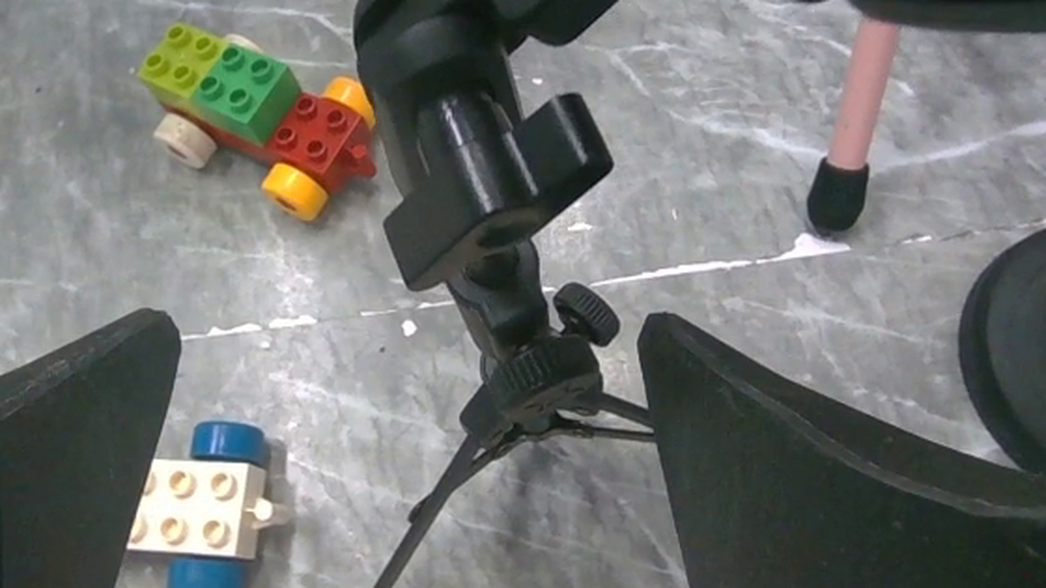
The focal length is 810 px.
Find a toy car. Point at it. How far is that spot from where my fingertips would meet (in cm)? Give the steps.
Where the fingertips would meet: at (401, 333), depth ≈ 14.9 cm
Toy car: at (234, 99), depth ≈ 33.6 cm
Forward = object depth - fingertip depth = 33.6 - 14.9 = 18.7 cm
Right of the fingertips ≈ -7.7 cm
Down from the fingertips ≈ -7.3 cm
Straight-line distance = √(forward² + right² + down²) = √(18.7² + (-7.7)² + (-7.3)²) = 21.5 cm
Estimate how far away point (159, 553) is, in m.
0.311
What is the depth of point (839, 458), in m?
0.080
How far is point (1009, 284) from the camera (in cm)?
28.4
